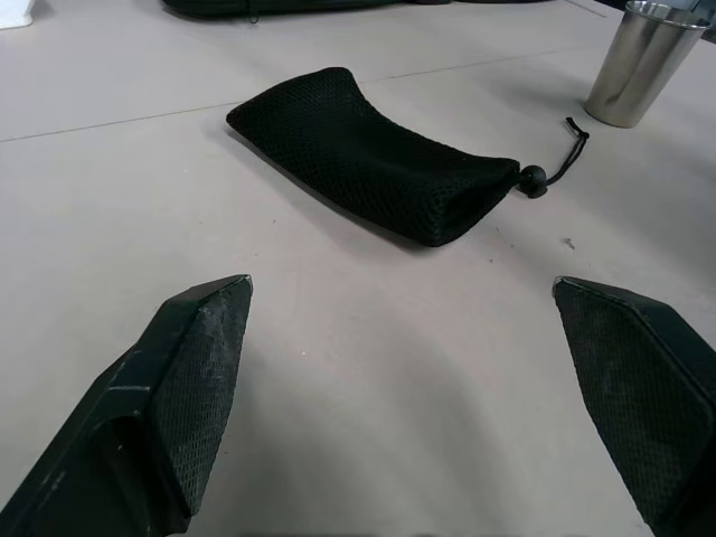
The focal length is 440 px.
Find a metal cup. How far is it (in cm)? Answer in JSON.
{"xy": [657, 34], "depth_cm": 30.6}
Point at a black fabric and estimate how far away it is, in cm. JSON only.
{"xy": [408, 184], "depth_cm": 20.2}
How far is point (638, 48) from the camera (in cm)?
31.7
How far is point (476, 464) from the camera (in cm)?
13.3
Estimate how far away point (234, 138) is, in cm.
25.5
